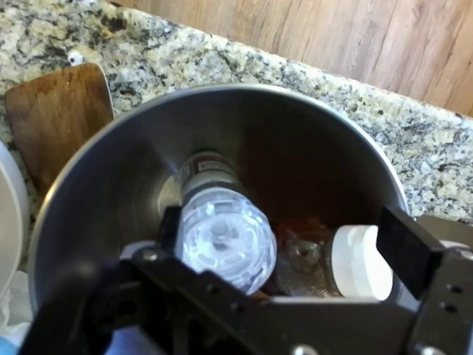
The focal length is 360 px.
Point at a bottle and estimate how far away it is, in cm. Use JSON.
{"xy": [227, 243], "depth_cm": 18.2}
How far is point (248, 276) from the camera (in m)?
0.179
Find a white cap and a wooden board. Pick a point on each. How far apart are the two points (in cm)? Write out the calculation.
White cap: pixel (360, 269), depth ≈ 18.5 cm
Wooden board: pixel (58, 106), depth ≈ 25.5 cm
Gap across the image ≈ 20.8 cm
Depth gap = 25.5 - 18.5 = 7.0 cm
Distance = √(gap across the image² + depth gap²) = √(20.8² + 7.0²) = 21.9 cm
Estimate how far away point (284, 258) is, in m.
0.218
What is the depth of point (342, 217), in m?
0.241
